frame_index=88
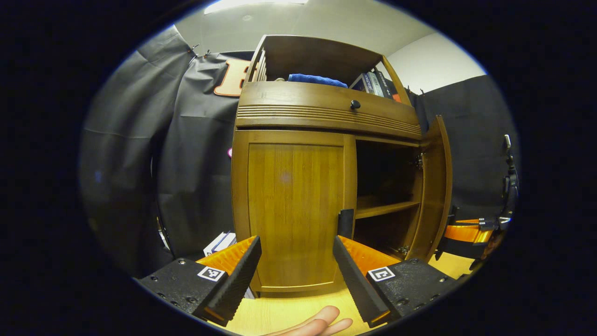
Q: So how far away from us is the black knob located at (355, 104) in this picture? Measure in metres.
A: 0.306 m
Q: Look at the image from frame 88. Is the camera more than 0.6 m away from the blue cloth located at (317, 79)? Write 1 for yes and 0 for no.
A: 0
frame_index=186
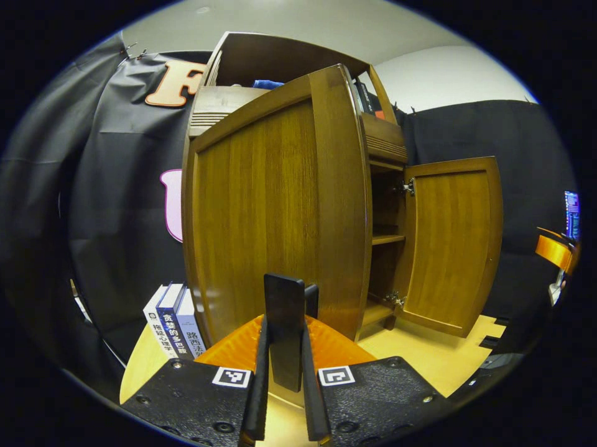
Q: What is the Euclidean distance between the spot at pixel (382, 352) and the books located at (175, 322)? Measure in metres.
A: 0.556 m
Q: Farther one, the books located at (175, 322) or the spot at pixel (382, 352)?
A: the spot at pixel (382, 352)
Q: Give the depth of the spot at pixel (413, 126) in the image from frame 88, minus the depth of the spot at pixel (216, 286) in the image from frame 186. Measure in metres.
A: 0.098 m
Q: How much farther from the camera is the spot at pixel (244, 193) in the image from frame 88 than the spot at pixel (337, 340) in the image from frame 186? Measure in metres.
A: 0.184 m
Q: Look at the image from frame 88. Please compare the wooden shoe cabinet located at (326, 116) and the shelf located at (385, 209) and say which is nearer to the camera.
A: the wooden shoe cabinet
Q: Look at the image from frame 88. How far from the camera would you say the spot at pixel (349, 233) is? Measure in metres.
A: 0.278 m
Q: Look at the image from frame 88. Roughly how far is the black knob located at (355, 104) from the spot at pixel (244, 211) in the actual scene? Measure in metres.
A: 0.368 m
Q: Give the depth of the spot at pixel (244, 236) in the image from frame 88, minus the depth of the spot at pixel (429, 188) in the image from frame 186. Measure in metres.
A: -0.154 m
